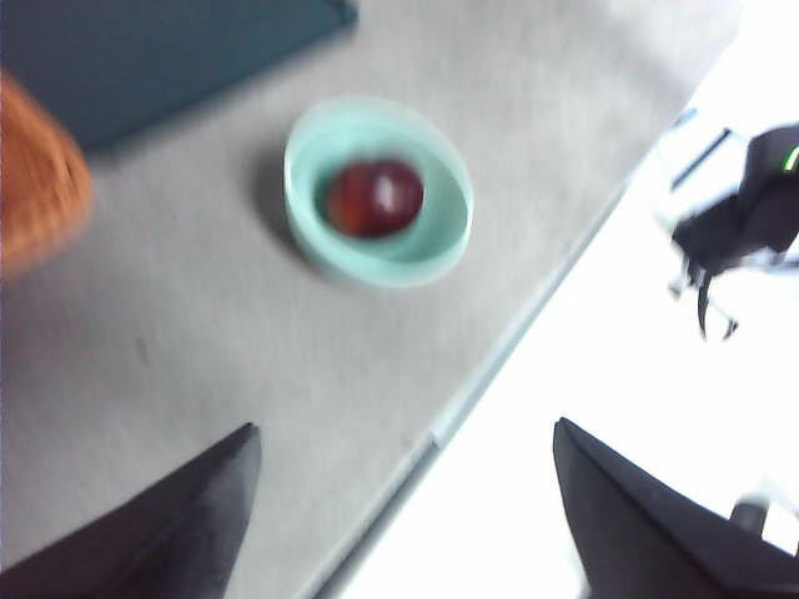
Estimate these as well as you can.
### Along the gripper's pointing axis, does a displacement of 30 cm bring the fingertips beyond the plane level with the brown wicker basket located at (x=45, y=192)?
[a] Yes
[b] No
a

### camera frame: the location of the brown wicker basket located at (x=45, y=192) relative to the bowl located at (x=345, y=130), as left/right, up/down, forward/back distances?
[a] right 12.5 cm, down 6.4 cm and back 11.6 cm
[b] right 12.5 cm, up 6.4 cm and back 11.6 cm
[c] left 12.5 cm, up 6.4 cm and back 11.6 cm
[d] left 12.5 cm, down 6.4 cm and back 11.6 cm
d

